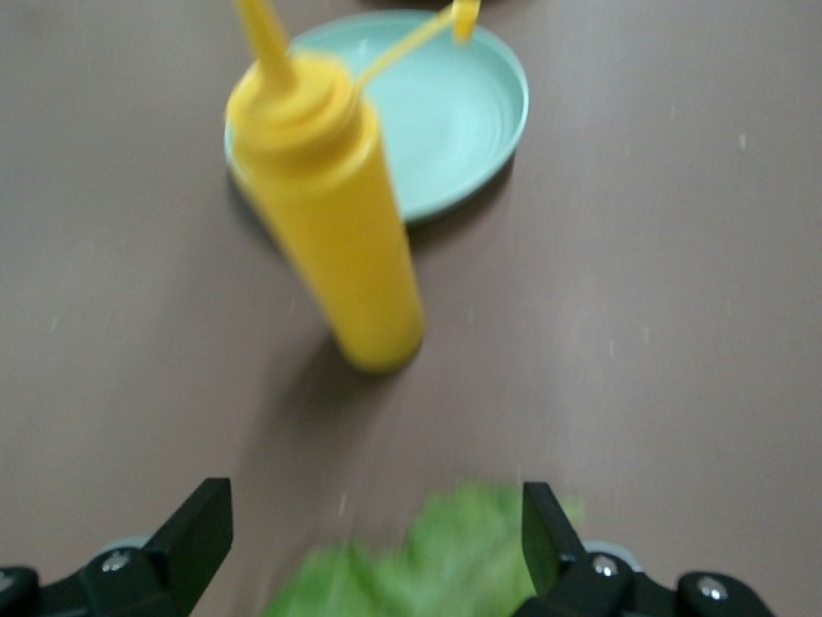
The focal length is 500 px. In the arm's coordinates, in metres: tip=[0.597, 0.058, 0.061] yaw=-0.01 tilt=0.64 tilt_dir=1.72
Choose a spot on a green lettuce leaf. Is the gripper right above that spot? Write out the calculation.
Green lettuce leaf: at (457, 566)
Spot straight below the gripper: (407, 516)
Gap right in the image: about 0.021 m
Gap up in the image: about -0.021 m
Image right, in the arm's axes = (cos(yaw), sin(yaw)) = (cos(-0.01), sin(-0.01)) = (1.000, -0.010)
Image up, in the arm's axes = (-sin(yaw), cos(yaw)) = (0.010, 1.000)
Move = gap right * image right + gap up * image up = 0.021 * (1.000, -0.010) + (-0.021) * (0.010, 1.000) = (0.021, -0.021) m
Goal = tip + move = (0.597, 0.058) + (0.021, -0.021) = (0.618, 0.037) m
Distance to move = sqrt(0.021^2 + (-0.021)^2) = 0.030 m
Lined up (within 0.02 m)? 0.030 >= 0.02, so no
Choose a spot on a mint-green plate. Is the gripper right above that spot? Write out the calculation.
Mint-green plate: at (452, 103)
Spot straight below the gripper: (407, 516)
Gap right in the image: about 0.036 m
Gap up in the image: about 0.265 m
Image right, in the arm's axes = (cos(yaw), sin(yaw)) = (cos(-0.01), sin(-0.01)) = (1.000, -0.010)
Image up, in the arm's axes = (-sin(yaw), cos(yaw)) = (0.010, 1.000)
Move = gap right * image right + gap up * image up = 0.036 * (1.000, -0.010) + 0.265 * (0.010, 1.000) = (0.039, 0.265) m
Goal = tip + move = (0.597, 0.058) + (0.039, 0.265) = (0.636, 0.323) m
Distance to move = sqrt(0.039^2 + 0.265^2) = 0.268 m
Lined up (within 0.02 m)? 0.268 >= 0.02, so no
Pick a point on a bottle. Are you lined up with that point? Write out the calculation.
Bottle: at (303, 138)
Spot straight below the gripper: (407, 516)
Gap right in the image: about -0.008 m
Gap up in the image: about 0.078 m
Image right, in the arm's axes = (cos(yaw), sin(yaw)) = (cos(-0.01), sin(-0.01)) = (1.000, -0.010)
Image up, in the arm's axes = (-sin(yaw), cos(yaw)) = (0.010, 1.000)
Move = gap right * image right + gap up * image up = -0.008 * (1.000, -0.010) + 0.078 * (0.010, 1.000) = (-0.007, 0.078) m
Goal = tip + move = (0.597, 0.058) + (-0.007, 0.078) = (0.590, 0.136) m
Distance to move = sqrt((-0.007)^2 + 0.078^2) = 0.078 m
Lined up (within 0.02 m)? 0.078 >= 0.02, so no
